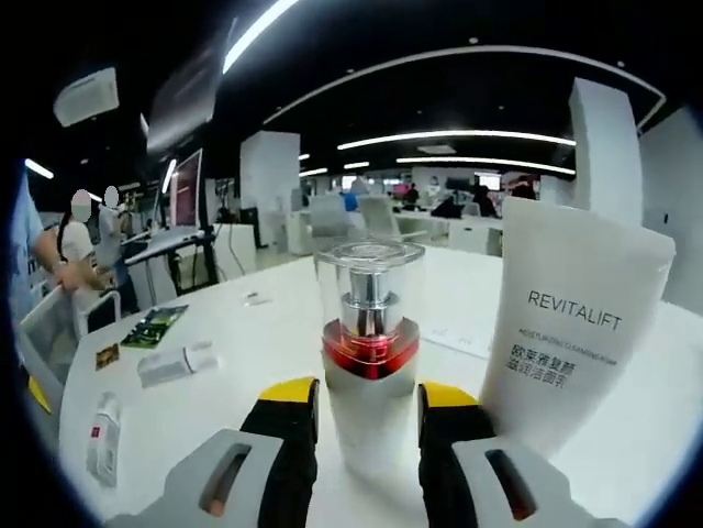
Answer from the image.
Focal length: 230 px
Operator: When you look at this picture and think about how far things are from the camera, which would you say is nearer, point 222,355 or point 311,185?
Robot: Point 222,355.
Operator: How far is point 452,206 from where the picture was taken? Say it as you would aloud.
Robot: Seven feet.
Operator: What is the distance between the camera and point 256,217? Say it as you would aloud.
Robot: Thirteen feet.
